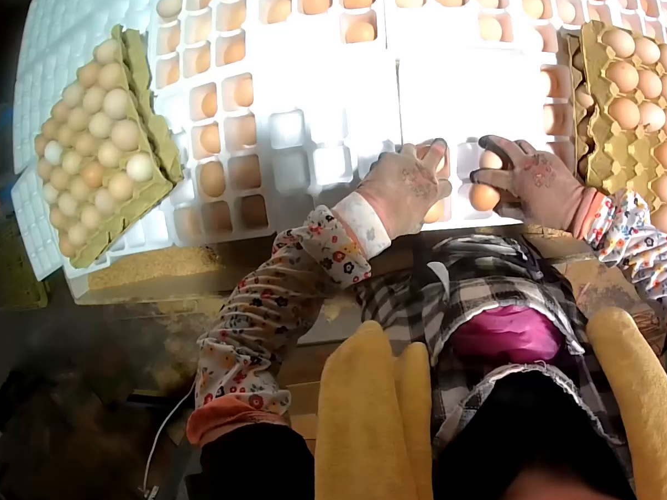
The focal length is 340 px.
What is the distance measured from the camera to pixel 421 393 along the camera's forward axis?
196 millimetres

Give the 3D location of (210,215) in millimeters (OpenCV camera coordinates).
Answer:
(-183, -49, 474)

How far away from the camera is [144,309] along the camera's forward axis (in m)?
1.438

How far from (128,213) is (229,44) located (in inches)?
10.94

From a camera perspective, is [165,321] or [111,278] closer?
[111,278]

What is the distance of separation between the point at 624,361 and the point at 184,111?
577mm

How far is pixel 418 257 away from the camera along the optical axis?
0.454 m

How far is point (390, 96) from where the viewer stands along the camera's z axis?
413mm

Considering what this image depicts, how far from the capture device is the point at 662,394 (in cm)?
12.0

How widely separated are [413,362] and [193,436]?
0.188m

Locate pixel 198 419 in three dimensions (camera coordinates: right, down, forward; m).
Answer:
(-0.111, 0.124, 0.222)

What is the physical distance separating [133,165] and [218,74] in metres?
0.167

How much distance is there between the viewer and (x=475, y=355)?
240 millimetres

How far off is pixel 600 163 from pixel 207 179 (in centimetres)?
53.0

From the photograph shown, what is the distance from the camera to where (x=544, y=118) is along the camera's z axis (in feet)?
1.227

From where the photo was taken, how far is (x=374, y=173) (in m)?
0.341

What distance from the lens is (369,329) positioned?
22.7 cm

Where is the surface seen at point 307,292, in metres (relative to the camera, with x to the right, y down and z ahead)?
(-0.024, 0.037, 0.299)

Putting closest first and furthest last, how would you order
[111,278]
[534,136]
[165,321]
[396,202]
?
[396,202] < [534,136] < [111,278] < [165,321]

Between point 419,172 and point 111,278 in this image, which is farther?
point 111,278

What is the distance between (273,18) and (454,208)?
1.201ft

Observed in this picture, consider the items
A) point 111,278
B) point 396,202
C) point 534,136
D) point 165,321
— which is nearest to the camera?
point 396,202
